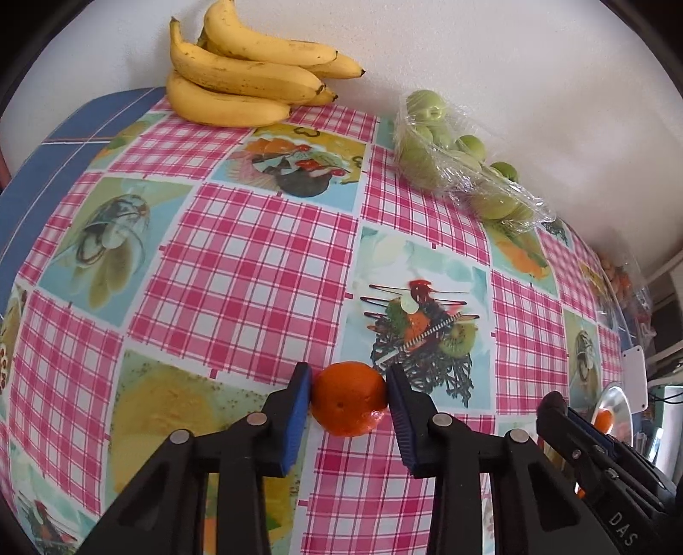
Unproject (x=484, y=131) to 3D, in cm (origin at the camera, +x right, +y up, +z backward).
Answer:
(17.8, 21.8, -25.2)

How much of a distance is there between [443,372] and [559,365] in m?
0.16

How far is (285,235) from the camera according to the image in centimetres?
16.6

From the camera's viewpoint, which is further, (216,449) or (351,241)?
(351,241)

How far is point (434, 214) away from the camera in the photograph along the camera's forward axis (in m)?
0.21

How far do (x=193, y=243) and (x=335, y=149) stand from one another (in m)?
0.16

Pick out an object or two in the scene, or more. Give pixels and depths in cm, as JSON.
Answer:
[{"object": "tangerine", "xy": [348, 399], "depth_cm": 10.8}]

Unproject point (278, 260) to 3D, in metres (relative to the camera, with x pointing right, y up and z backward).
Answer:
(-0.042, 0.025, -0.158)

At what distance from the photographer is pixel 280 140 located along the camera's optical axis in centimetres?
21.0

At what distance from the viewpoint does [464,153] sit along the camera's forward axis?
220mm

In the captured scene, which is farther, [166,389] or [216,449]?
[166,389]

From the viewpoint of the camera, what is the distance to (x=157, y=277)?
131 millimetres

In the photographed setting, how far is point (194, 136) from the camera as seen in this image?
0.19 metres

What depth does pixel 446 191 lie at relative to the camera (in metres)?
0.21

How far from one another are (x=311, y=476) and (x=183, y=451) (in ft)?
0.26

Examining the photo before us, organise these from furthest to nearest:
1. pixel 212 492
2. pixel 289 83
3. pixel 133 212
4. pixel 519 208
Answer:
pixel 519 208 > pixel 289 83 > pixel 133 212 > pixel 212 492

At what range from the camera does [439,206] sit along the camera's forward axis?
0.23 m

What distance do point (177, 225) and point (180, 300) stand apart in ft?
0.19
